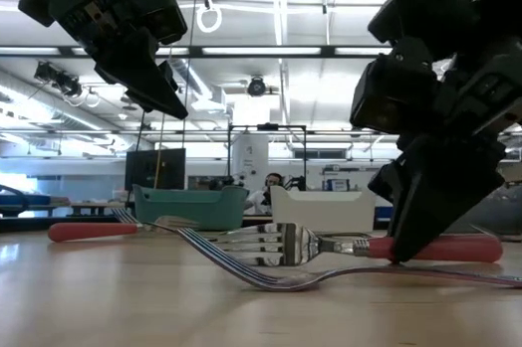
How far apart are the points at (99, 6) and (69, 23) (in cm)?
3.0
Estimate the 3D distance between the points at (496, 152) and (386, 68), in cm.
9.0
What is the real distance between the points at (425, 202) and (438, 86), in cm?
8.8
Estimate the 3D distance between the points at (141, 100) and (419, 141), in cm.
29.7
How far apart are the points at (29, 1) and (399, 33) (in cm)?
38.8
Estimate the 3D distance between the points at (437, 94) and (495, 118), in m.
0.059
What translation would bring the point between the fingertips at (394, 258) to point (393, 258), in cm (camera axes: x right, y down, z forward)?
0.1, 0.1, 0.5
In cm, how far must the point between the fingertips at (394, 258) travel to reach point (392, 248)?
0.9
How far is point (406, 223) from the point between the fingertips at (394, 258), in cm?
2.6
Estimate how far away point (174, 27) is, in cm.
37.6
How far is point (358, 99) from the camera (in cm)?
24.8
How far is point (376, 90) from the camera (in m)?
0.235
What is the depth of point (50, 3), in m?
0.257
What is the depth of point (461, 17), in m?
0.244
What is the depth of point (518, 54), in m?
0.255
